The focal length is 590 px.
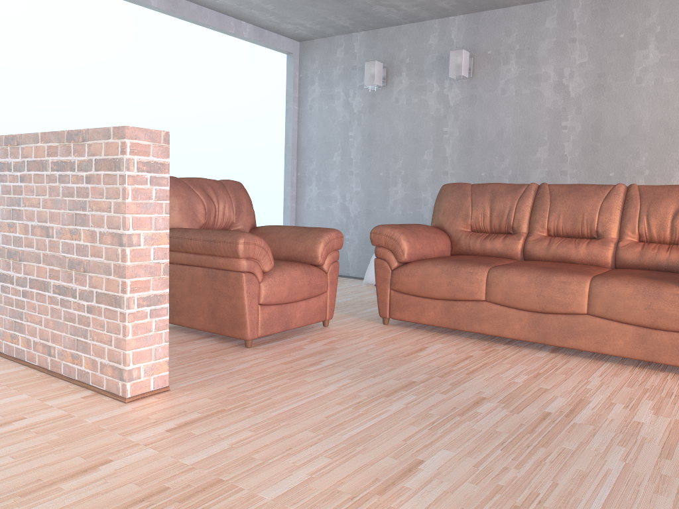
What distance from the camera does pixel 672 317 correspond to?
284 centimetres

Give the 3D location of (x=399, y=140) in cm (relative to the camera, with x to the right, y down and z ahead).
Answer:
(58, -110, 565)

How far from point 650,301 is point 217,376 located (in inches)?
83.3

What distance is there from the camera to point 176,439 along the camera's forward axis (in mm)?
1949

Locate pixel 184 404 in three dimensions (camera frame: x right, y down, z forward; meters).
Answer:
(-0.60, 0.58, 2.28)

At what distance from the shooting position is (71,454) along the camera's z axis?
5.94 feet

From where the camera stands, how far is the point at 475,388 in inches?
102

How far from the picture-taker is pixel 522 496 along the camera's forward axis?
5.38 feet

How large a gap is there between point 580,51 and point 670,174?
3.91ft

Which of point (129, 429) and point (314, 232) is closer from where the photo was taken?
point (129, 429)

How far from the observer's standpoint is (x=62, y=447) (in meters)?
1.87

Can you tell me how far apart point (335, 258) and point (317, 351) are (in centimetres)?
77

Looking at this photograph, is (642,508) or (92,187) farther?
(92,187)

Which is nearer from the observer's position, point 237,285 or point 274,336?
point 237,285

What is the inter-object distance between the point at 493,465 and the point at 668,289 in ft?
5.26

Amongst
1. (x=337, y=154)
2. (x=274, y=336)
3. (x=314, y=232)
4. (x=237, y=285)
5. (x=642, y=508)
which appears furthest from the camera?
(x=337, y=154)

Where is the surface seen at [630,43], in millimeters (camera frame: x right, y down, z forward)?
(2206, -1599, 4451)

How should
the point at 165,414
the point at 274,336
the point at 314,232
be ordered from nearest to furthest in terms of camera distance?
the point at 165,414 < the point at 274,336 < the point at 314,232

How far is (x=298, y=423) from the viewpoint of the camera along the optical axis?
2.12m

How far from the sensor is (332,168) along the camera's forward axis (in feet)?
20.1

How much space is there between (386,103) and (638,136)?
2.27 m

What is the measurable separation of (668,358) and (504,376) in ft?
2.75

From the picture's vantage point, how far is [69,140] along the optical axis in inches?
94.5
